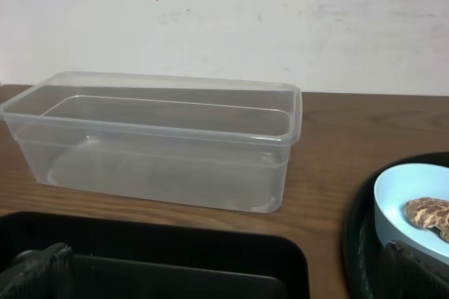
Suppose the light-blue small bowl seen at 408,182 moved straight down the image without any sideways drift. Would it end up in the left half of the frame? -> no
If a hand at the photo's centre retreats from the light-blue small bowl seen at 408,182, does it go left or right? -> left
